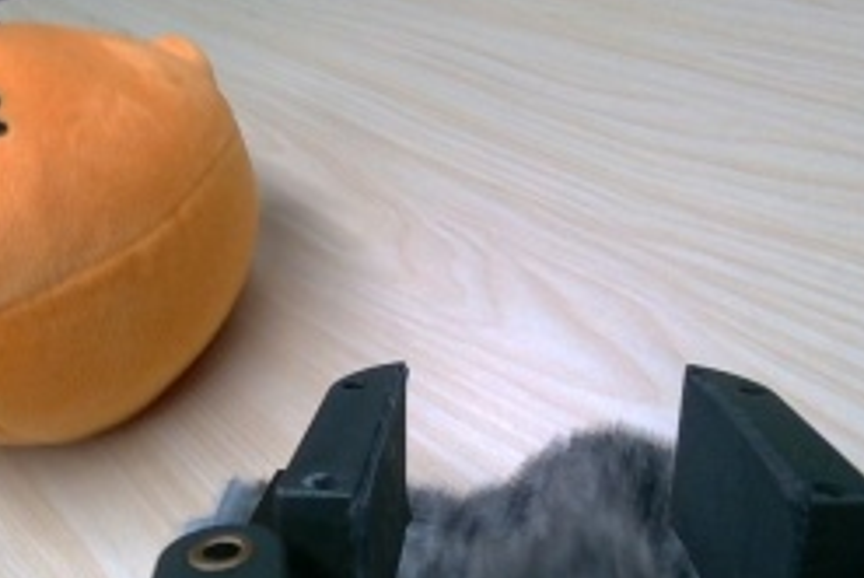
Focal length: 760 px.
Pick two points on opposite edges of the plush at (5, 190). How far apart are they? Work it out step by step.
True size ≈ 10.7 cm
Edge pixels: (5, 22), (5, 443)
Size in pixels = 443 - 22 = 421 px
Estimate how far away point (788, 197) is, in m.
0.256
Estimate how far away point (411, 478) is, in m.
0.197
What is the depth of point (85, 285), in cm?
17.9
